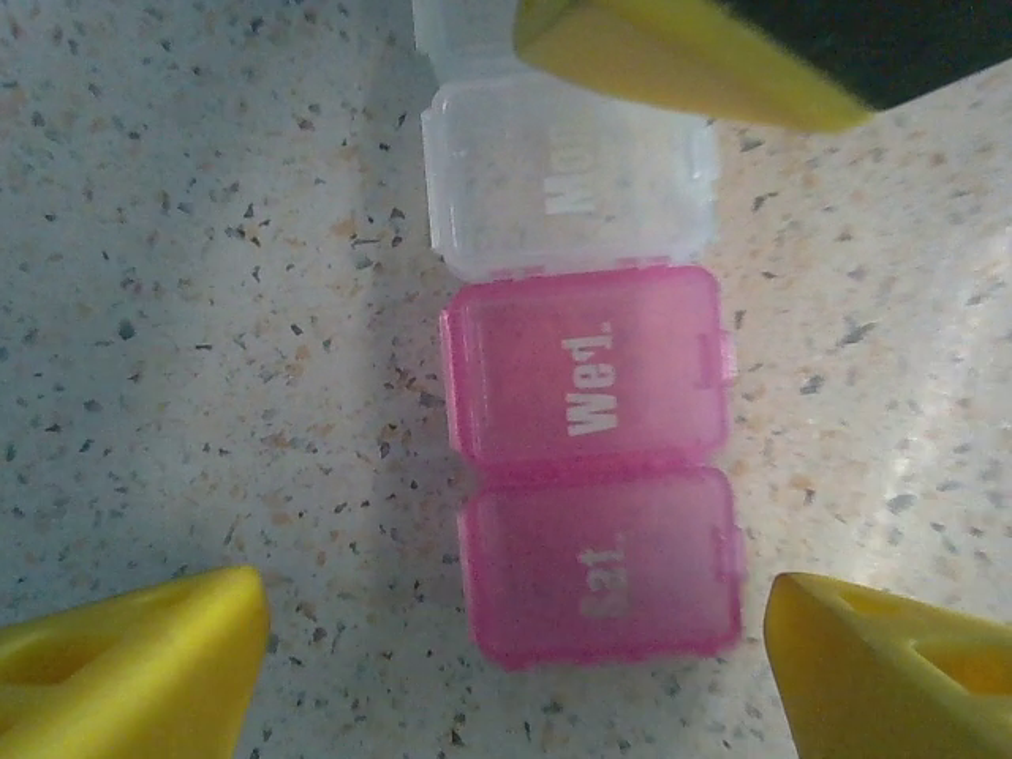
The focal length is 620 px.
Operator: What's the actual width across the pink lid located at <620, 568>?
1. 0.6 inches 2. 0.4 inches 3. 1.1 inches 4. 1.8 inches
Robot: 3
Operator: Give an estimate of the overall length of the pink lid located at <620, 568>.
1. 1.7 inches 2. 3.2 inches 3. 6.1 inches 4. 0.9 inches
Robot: 1
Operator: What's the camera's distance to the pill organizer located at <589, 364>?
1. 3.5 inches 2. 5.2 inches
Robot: 1
